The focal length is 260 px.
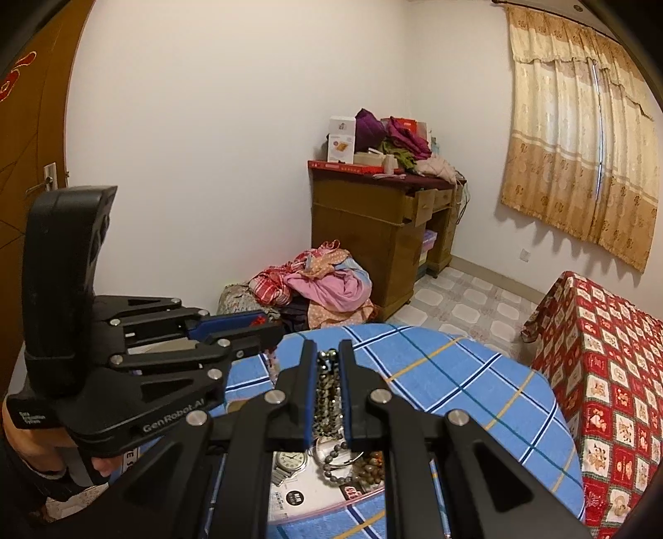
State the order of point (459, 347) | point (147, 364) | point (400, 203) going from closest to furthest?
point (147, 364), point (459, 347), point (400, 203)

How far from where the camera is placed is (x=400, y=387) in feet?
1.110

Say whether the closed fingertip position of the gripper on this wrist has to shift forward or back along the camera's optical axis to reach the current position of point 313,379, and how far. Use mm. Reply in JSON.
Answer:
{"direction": "back", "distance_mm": 36}

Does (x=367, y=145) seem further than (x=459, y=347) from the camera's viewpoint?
Yes

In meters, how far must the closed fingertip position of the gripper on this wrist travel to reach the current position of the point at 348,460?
0.203

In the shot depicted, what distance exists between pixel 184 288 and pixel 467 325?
5.306 feet

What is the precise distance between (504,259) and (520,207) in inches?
19.19

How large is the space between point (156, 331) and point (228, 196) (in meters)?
1.064

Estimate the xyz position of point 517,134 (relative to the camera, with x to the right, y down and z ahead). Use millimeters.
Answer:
(1448, -1107, 1235)

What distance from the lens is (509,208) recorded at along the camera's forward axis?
1568 millimetres

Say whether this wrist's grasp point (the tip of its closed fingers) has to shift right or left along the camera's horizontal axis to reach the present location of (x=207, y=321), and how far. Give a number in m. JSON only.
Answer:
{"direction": "left", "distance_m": 0.075}

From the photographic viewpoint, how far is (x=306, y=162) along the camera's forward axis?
4.251 ft

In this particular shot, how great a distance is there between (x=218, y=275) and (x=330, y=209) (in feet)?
2.287

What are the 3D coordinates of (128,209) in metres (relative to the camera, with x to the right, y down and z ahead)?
(-0.755, -0.283, 0.737)

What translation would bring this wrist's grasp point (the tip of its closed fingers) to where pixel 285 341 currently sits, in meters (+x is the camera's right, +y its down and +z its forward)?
(-0.065, 0.061, 0.288)

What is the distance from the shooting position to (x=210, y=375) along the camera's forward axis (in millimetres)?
104

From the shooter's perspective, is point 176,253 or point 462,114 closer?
point 176,253

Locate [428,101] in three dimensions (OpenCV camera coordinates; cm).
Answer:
(90.2, -155.9, 163.4)

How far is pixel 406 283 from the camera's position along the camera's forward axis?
144.7 cm

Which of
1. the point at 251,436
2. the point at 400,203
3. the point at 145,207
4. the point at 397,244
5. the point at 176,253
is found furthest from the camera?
the point at 397,244

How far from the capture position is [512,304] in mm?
1612

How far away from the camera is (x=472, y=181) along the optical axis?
5.603 feet

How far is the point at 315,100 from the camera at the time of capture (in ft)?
3.745

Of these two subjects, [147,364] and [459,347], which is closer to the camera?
[147,364]

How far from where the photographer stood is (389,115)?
1.628 meters

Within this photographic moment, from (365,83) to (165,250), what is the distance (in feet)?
5.242

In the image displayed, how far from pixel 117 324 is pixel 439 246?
200.2 centimetres
